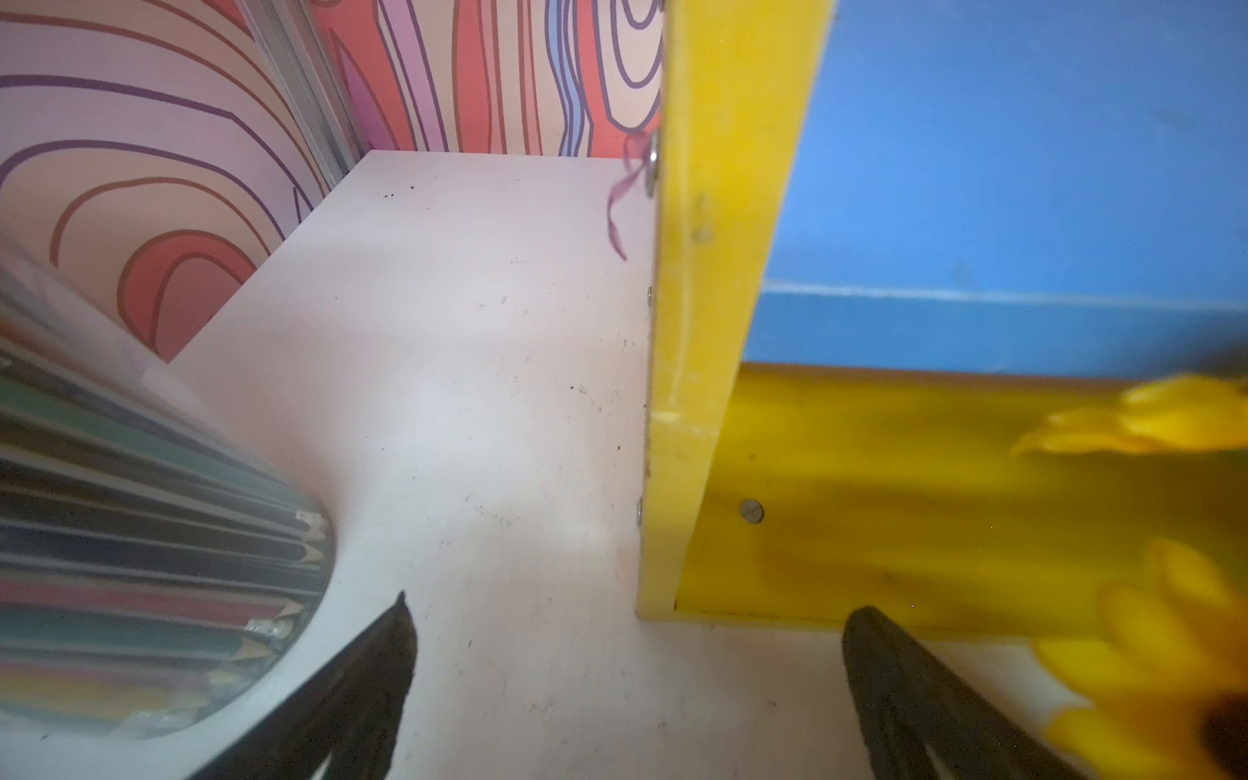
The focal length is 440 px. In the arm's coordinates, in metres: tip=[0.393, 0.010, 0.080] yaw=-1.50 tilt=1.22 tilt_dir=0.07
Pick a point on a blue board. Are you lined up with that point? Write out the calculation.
Blue board: pixel (1011, 225)
Where the gripper would land if lowered straight down: (623, 694)
Error right in the picture ≈ 0.050 m
Error up in the picture ≈ 0.026 m
Picture right, in the arm's axes = (cos(yaw), sin(yaw)) = (cos(-1.50), sin(-1.50)) = (0.071, -0.997)
Picture up, in the arm's axes = (-sin(yaw), cos(yaw)) = (0.997, 0.071)
Move = error right * picture right + error up * picture up = 0.050 * (0.071, -0.997) + 0.026 * (0.997, 0.071) = (0.029, -0.048) m
Goal = tip + move = (0.393, 0.010) + (0.029, -0.048) = (0.422, -0.038) m
Distance to move = sqrt(0.029^2 + (-0.048)^2) = 0.056 m
Lined up (within 0.02 m)? 0.056 >= 0.02, so no
